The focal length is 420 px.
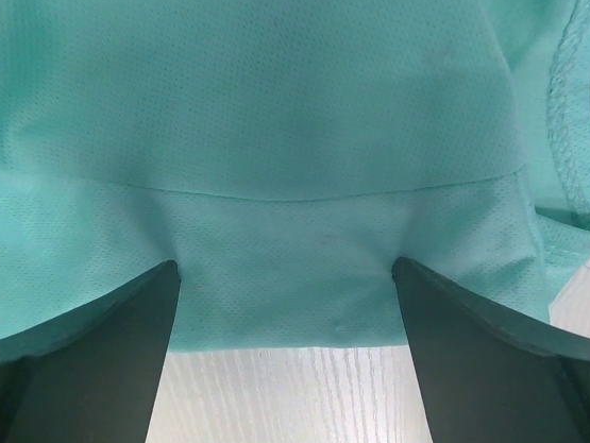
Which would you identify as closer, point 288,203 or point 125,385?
point 125,385

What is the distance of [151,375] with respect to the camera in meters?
0.119

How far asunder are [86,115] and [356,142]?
8.1cm

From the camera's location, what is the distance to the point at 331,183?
13.0 centimetres

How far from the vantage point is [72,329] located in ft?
0.281

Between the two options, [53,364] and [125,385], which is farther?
[125,385]

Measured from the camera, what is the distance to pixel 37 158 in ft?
0.413

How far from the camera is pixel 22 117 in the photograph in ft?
0.396

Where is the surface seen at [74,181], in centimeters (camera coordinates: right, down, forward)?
(-7.0, -1.3, 13.0)

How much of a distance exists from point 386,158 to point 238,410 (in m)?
0.138

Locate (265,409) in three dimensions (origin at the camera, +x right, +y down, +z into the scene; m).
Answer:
(-0.014, 0.087, 0.192)

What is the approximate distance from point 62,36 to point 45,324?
79mm

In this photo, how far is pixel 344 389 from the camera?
0.600 feet

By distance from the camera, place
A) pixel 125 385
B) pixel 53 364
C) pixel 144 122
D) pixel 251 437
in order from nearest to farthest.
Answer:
pixel 53 364
pixel 125 385
pixel 144 122
pixel 251 437

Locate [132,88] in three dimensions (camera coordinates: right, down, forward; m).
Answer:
(-0.047, -0.038, 0.119)

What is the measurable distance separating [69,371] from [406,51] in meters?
0.109

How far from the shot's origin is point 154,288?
123mm

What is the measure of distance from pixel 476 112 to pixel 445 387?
7.5cm

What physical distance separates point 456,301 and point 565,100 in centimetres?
7.1

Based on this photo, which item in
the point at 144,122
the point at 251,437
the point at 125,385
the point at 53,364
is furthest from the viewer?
the point at 251,437

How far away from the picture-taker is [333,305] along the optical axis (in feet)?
0.482

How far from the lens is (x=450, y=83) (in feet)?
0.375

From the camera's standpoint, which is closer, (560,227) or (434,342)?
(434,342)
